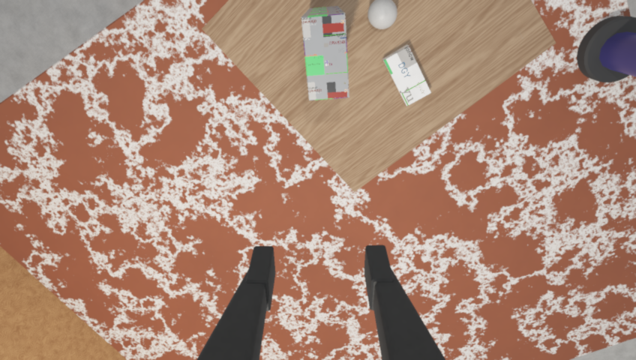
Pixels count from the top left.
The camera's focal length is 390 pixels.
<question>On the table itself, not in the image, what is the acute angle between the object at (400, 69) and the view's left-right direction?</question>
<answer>59 degrees.</answer>
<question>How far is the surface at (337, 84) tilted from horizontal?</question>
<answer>0 degrees.</answer>
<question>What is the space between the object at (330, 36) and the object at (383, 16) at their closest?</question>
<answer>4.0 cm.</answer>
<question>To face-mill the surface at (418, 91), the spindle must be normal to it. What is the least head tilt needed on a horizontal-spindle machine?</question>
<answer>90 degrees.</answer>
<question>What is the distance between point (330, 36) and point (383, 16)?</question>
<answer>19.0 cm.</answer>
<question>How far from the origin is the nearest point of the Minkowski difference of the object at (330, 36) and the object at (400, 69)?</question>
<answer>6.1 cm.</answer>
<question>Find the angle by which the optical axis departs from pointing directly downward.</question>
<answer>26 degrees.</answer>
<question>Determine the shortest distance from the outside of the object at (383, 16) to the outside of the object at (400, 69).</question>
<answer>3.8 cm.</answer>
